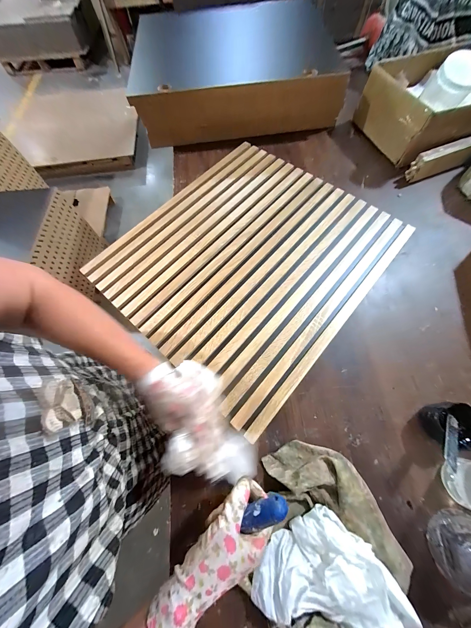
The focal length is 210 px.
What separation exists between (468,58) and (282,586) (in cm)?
91.9

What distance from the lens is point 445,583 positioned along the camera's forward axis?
291 millimetres

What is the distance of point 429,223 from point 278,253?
0.37 meters

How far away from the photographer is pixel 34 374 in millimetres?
190

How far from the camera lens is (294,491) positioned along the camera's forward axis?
298 millimetres

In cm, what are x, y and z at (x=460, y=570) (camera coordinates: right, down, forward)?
(28.3, 32.2, 26.5)

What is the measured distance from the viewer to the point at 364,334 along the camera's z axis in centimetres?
40.2

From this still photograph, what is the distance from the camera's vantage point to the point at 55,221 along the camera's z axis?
104.6cm

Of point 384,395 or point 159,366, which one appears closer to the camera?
point 159,366

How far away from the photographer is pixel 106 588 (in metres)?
0.18

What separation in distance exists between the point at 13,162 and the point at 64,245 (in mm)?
859

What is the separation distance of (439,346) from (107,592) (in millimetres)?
559

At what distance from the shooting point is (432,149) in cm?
49.4

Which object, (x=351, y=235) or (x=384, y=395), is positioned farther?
(x=351, y=235)

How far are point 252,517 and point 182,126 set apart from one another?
33.86 inches

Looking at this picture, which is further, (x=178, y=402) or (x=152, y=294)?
(x=152, y=294)

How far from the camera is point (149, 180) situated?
174.6 cm

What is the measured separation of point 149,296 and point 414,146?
714 mm

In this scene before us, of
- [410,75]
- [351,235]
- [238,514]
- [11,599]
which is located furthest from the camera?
[410,75]

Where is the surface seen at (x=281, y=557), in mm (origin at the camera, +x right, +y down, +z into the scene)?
(63, 334, 290)

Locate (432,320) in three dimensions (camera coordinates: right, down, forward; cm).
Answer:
(38.3, 1.3, 41.1)

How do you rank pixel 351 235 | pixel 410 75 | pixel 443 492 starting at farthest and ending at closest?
pixel 410 75 → pixel 351 235 → pixel 443 492

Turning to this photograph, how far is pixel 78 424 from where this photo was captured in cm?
20.8
